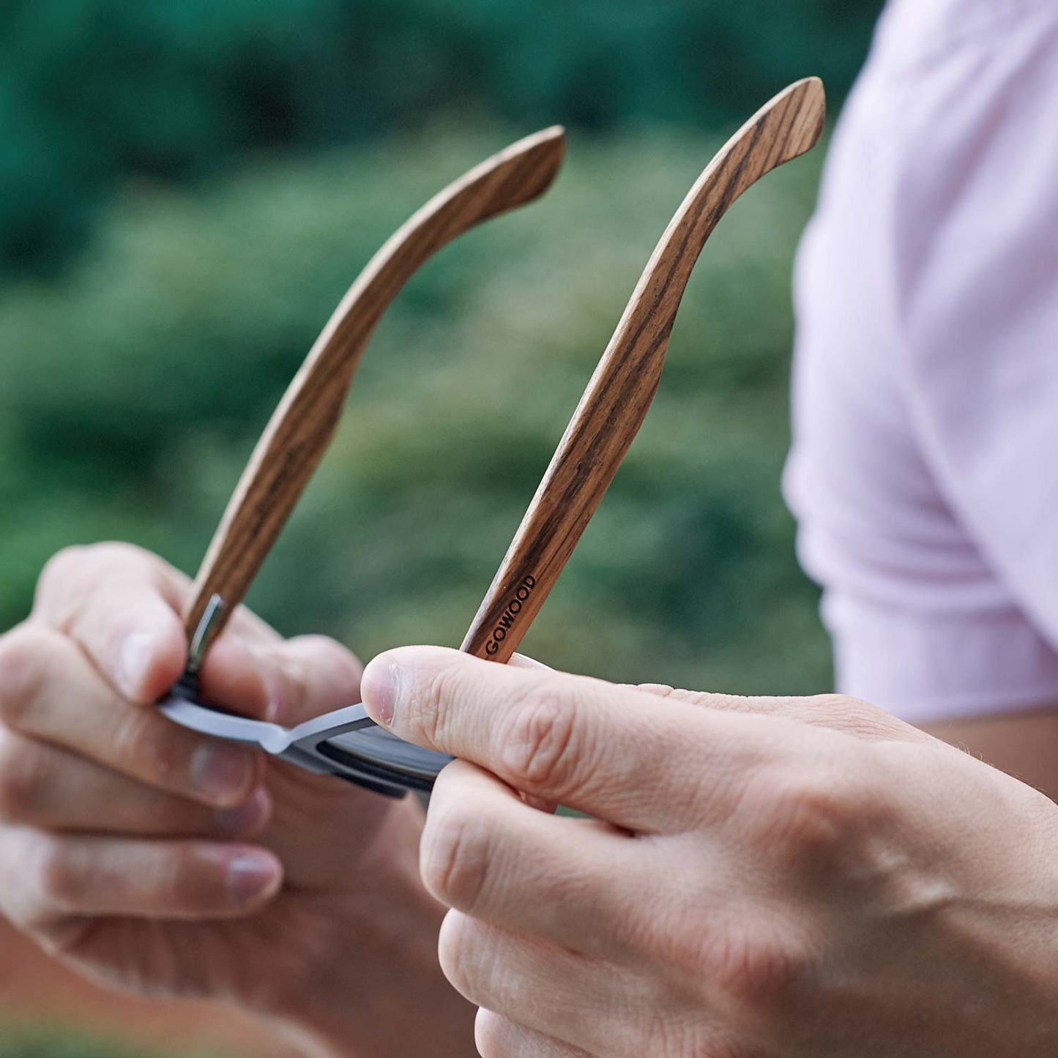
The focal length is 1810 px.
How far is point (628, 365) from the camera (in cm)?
28.7
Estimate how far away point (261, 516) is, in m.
0.393
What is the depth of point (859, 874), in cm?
26.4
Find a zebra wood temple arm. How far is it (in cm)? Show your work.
Pixel: (632, 370)
Edges: (479, 653), (810, 77)
Span in the image = sqrt((810 - 479)^2 + (653 - 77)^2) = 664 px
True span ≈ 10.6 cm
Distance from the camera = focal length * true span / span in the image = 1810 * 10.6 / 664 = 28.9 cm
